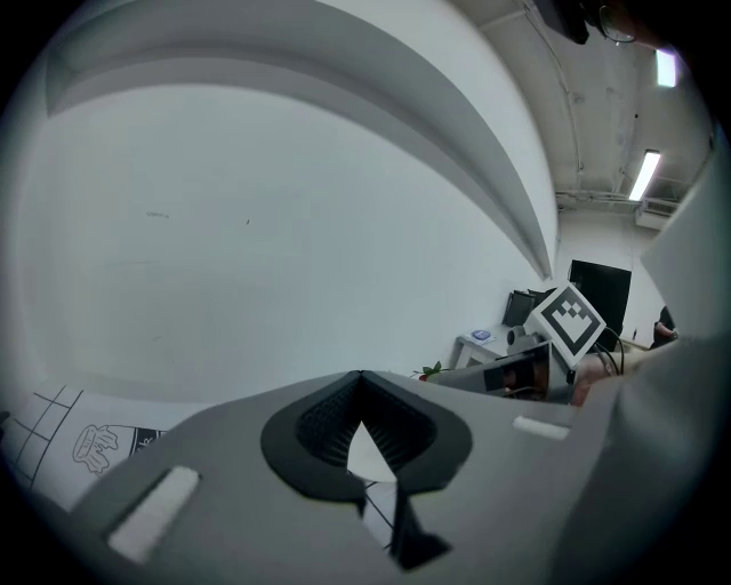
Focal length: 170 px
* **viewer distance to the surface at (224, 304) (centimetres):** 26
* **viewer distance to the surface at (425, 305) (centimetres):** 51
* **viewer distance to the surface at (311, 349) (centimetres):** 36
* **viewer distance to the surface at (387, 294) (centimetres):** 43
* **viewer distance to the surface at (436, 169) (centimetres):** 43
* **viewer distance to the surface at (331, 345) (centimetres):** 38
